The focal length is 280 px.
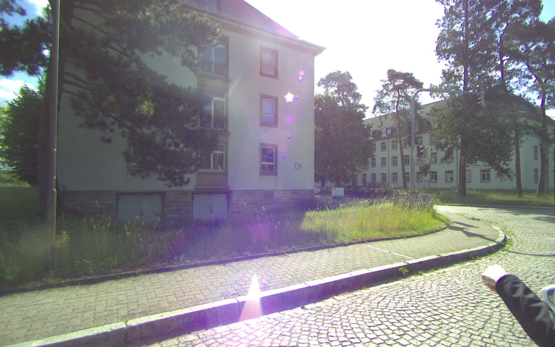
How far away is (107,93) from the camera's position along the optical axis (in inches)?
279

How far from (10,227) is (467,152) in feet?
90.3

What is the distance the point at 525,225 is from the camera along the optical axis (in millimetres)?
11168

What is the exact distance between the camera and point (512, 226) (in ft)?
35.5

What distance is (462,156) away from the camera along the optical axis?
2364 cm

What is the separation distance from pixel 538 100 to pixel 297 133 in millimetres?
25780

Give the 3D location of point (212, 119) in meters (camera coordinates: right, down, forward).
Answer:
(-5.22, -4.19, 22.24)

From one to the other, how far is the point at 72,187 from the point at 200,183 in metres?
6.71

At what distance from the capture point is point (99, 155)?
50.9 feet

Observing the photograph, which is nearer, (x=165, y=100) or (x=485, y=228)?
(x=165, y=100)

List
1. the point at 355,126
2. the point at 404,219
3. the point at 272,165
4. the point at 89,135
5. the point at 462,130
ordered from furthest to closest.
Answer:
1. the point at 355,126
2. the point at 462,130
3. the point at 272,165
4. the point at 89,135
5. the point at 404,219

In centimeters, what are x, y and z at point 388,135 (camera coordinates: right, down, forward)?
(2441, -870, 6394)

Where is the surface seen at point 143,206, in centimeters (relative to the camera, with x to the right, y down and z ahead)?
(-809, 174, 1697)

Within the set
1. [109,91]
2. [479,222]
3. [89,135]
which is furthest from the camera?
[89,135]

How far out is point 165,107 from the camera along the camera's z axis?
29.4 ft

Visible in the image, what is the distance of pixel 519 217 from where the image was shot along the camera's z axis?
43.4 feet

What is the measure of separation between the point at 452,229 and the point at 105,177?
16.6 m

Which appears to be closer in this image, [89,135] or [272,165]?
[89,135]

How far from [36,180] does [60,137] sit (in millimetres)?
4272

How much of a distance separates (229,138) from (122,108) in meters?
11.7

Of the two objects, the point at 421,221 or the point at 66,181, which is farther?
the point at 66,181

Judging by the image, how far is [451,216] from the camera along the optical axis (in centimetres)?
1309

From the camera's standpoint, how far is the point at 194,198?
18429 millimetres
